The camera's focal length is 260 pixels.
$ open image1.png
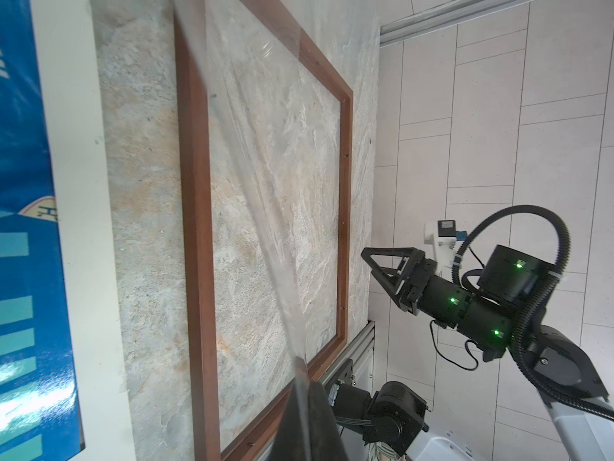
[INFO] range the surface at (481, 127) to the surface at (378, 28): 329 mm
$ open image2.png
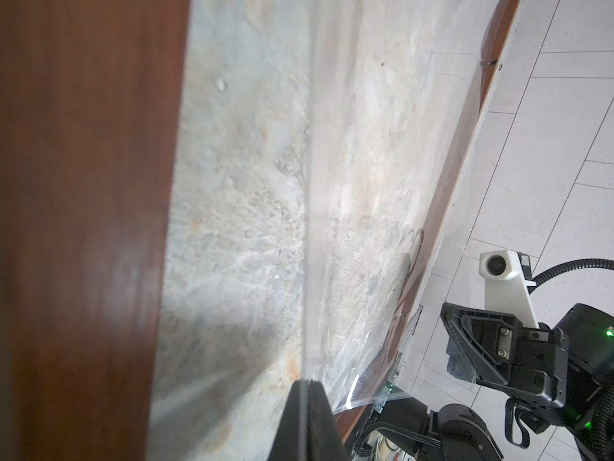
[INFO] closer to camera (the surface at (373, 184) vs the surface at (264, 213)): the surface at (264, 213)
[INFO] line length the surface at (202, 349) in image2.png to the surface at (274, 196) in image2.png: 43 mm
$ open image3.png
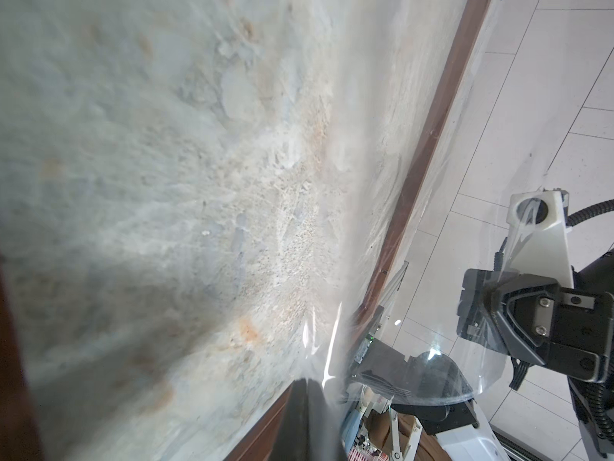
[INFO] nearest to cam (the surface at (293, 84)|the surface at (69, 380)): the surface at (69, 380)
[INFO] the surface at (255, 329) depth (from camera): 121 mm
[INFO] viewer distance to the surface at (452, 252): 589 mm
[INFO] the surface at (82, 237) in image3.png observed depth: 50 mm
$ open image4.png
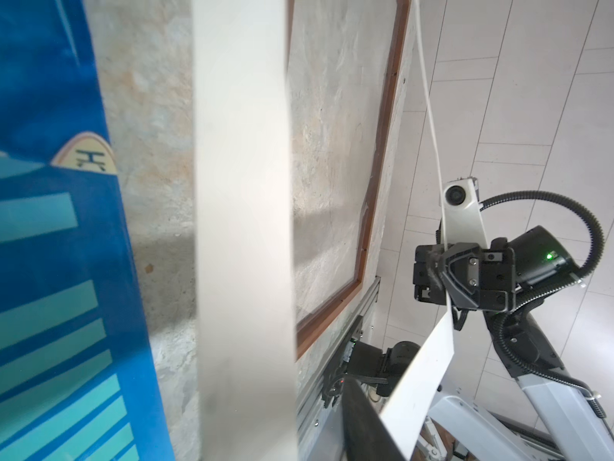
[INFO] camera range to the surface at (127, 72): 91 mm
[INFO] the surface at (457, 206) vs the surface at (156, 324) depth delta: 195 mm
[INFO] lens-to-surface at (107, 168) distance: 89 mm
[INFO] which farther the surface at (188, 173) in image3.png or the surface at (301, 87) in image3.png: the surface at (301, 87) in image3.png
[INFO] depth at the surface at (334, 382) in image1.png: 455 mm
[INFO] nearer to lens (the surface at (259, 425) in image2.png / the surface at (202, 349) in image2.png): the surface at (202, 349) in image2.png
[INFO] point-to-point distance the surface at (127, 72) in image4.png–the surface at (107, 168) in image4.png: 32 mm
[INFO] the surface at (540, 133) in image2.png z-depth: 502 mm
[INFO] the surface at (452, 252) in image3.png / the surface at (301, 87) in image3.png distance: 607 mm
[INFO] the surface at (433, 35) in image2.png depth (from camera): 137 mm
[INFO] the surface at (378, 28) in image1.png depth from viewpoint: 640 mm
